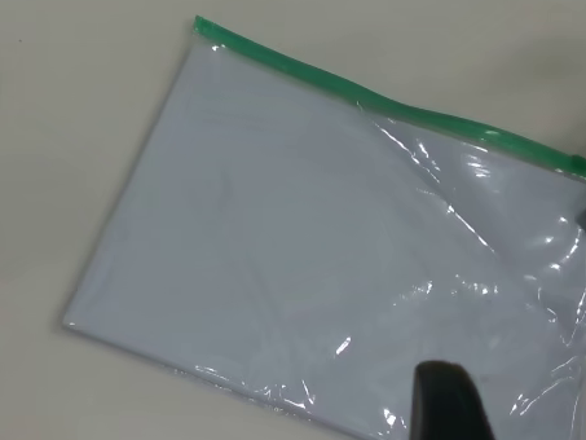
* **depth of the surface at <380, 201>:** 19 inches
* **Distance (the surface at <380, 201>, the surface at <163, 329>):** 6 inches
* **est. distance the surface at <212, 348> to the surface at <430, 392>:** 14 inches
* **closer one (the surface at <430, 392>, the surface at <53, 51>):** the surface at <430, 392>
